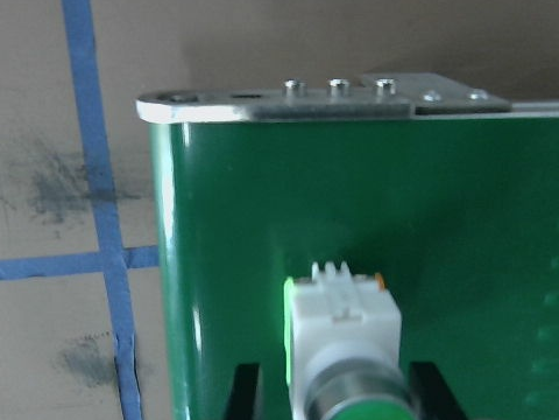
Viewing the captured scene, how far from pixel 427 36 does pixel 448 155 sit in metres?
0.080

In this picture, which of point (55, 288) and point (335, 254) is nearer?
point (335, 254)

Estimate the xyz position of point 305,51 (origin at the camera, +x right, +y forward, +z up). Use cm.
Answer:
(1.1, 22.2, 6.5)

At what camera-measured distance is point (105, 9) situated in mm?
208

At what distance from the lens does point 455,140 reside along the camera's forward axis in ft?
0.548

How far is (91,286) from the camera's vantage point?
9.85 inches

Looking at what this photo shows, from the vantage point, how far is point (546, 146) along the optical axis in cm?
17.1

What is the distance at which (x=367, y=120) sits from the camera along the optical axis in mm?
161

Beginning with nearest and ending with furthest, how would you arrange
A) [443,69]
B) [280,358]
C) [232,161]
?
1. [232,161]
2. [280,358]
3. [443,69]

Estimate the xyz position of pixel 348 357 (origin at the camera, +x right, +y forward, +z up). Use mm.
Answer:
(18, 140, -38)

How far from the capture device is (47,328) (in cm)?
25.6

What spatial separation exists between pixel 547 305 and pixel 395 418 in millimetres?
94

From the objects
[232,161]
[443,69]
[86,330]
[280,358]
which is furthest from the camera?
[86,330]

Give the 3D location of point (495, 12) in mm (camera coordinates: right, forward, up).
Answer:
(92, 224, 84)

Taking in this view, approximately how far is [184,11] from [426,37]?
0.331 feet

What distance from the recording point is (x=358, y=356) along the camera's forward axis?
0.463 feet

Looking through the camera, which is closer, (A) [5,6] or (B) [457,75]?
(A) [5,6]

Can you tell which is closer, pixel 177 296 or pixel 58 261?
pixel 177 296

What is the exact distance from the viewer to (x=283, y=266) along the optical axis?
175mm

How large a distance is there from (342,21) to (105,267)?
0.493 ft

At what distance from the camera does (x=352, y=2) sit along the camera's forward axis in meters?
0.216

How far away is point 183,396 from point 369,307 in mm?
81

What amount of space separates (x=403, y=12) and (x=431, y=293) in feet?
0.380
